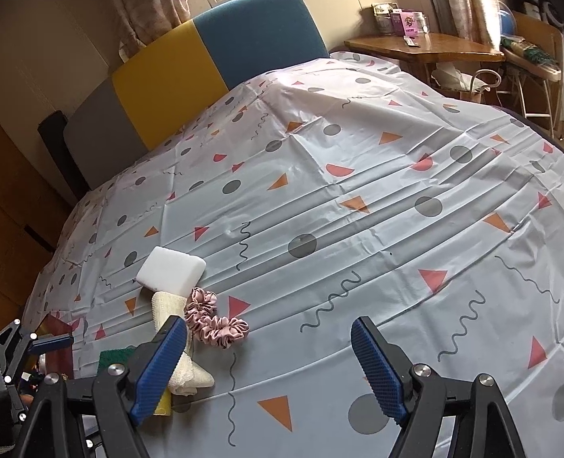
### What depth does the camera see the bandage roll at x=167, y=308 at, in inches? Reply in plain English.
Roughly 8.3 in from the viewpoint.

### Report the depth value at the spot at pixel x=275, y=182. I need it in inches. Reply in plain English.
About 13.3 in.

### Please report how much more distance separates the camera from the spot at pixel x=406, y=116 than from the spot at pixel x=405, y=210. I need it in inches. Reply in plain English.
Estimated 2.7 in.

### What's the depth of the spot at pixel x=338, y=247 in this frame, in inches? Reply in plain English.
It's roughly 9.4 in from the lens.

### What's the distance from my viewpoint to the spot at pixel x=384, y=318, in inches? Reply in plain English.
Somewhere near 7.0 in.

